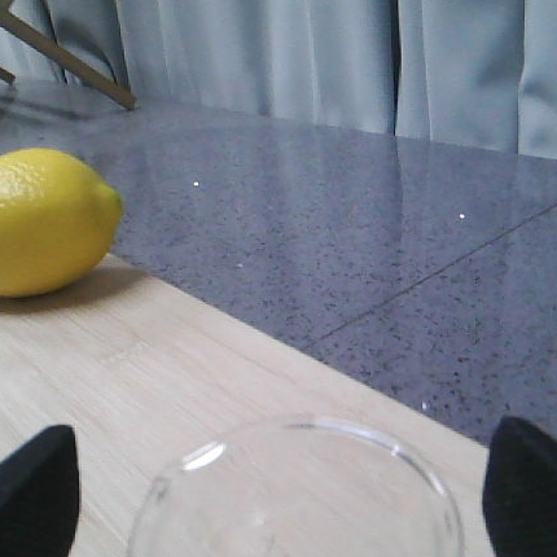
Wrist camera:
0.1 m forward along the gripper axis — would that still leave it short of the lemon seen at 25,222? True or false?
true
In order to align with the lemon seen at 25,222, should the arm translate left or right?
left
